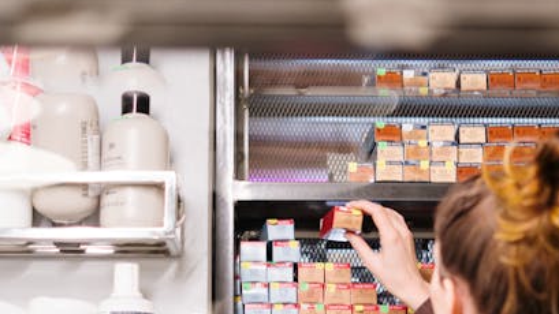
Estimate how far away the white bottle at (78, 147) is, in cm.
173.5
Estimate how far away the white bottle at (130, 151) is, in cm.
196.6
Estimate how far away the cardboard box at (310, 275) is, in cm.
209.0
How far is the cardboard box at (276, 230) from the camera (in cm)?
211.7
